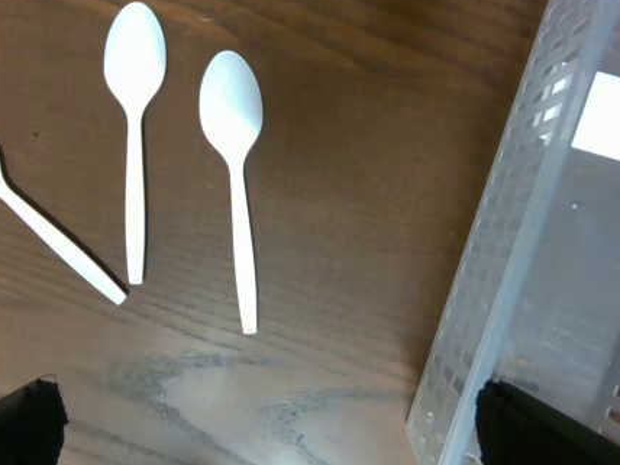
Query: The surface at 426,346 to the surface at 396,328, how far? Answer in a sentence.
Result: The vector from the surface at 426,346 to the surface at 396,328 has a length of 2.2 cm.
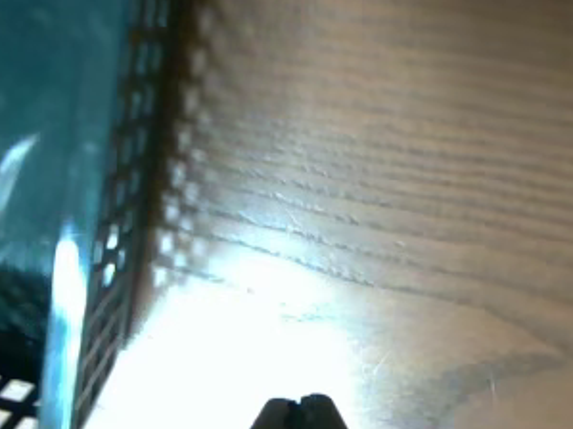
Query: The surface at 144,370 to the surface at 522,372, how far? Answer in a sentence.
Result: The vector from the surface at 144,370 to the surface at 522,372 has a length of 13.3 cm.
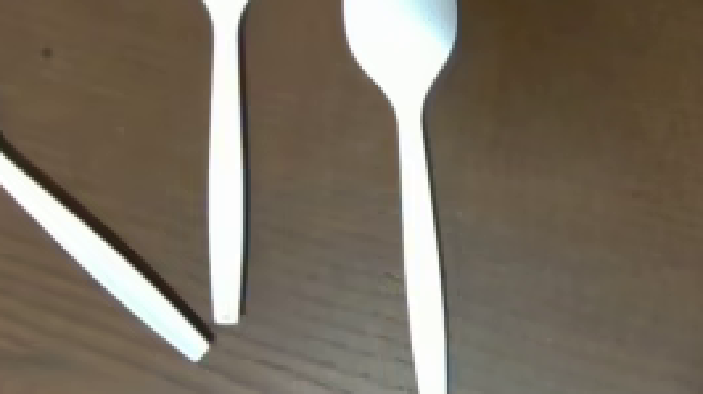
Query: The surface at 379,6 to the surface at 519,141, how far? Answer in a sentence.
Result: The vector from the surface at 379,6 to the surface at 519,141 has a length of 6.4 cm.
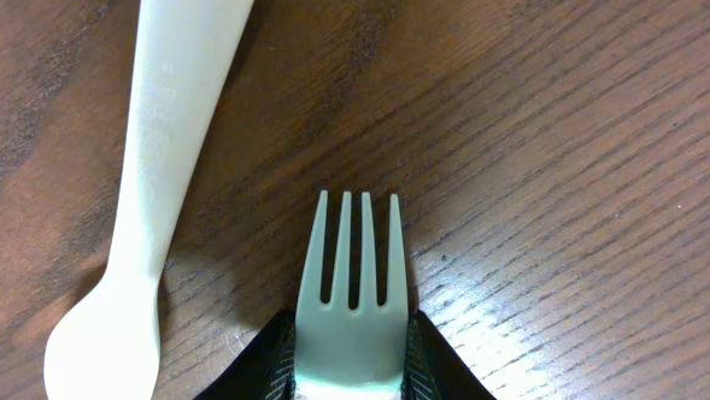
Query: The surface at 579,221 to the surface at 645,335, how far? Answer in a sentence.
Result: The vector from the surface at 579,221 to the surface at 645,335 has a length of 3.6 cm.
